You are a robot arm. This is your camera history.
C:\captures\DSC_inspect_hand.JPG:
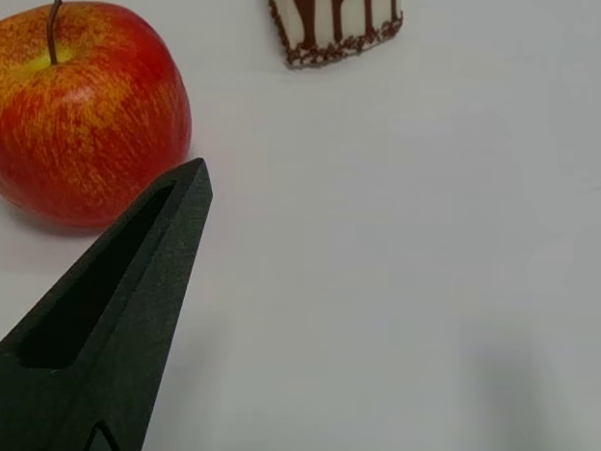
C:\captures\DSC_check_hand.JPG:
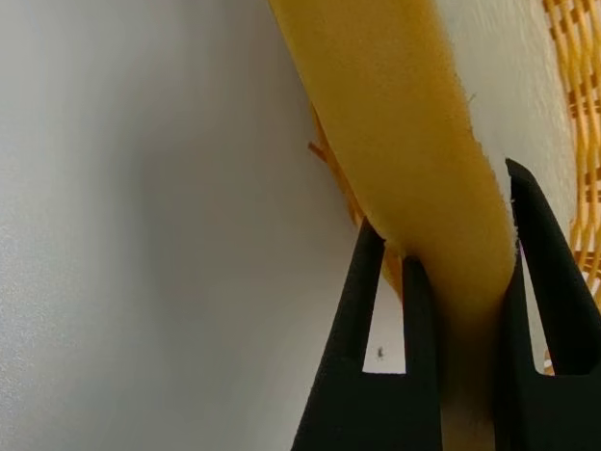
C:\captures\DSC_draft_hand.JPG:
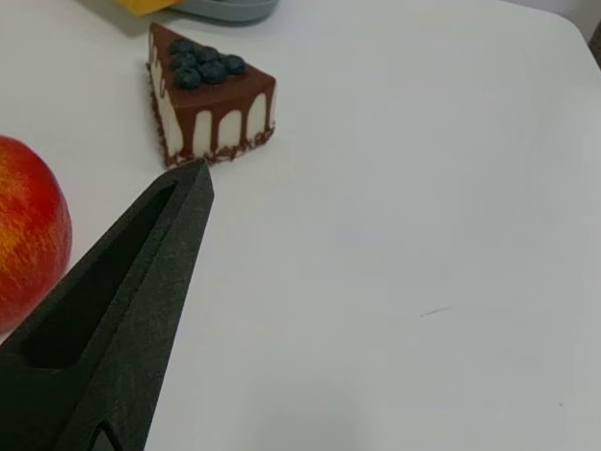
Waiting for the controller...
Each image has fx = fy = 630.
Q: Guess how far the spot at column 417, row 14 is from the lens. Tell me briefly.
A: About 56.3 cm from the camera.
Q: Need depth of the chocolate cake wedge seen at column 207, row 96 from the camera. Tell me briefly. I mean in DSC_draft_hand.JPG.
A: Estimated at 35.3 cm.
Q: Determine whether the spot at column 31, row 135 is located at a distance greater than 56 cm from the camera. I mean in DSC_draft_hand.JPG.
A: nope
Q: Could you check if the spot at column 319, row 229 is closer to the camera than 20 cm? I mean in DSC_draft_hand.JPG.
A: nope
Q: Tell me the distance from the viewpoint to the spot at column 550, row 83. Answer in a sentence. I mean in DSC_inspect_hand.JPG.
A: It's about 30.8 cm away.
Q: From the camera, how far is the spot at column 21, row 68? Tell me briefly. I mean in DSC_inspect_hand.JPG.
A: Somewhere near 22.2 cm.
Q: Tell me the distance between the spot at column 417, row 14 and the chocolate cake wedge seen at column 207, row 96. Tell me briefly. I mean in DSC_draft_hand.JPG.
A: Estimated: 29.1 cm.
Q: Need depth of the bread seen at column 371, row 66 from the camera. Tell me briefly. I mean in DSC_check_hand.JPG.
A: Roughly 8.4 cm.
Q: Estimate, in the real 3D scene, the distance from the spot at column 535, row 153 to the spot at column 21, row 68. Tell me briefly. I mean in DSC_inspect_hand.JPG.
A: Best guess: 20.6 cm.
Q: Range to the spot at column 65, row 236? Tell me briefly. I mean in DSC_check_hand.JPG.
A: Approximately 16.9 cm.
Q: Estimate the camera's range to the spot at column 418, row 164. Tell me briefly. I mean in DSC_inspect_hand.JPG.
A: 27.1 cm from the camera.
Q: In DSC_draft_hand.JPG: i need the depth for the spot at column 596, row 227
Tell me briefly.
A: Somewhere near 40.0 cm.
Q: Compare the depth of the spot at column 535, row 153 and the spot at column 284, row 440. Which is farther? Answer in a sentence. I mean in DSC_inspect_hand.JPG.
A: The spot at column 535, row 153 is the farther one.
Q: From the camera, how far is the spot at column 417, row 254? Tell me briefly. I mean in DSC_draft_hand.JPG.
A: Looks like 35.8 cm.
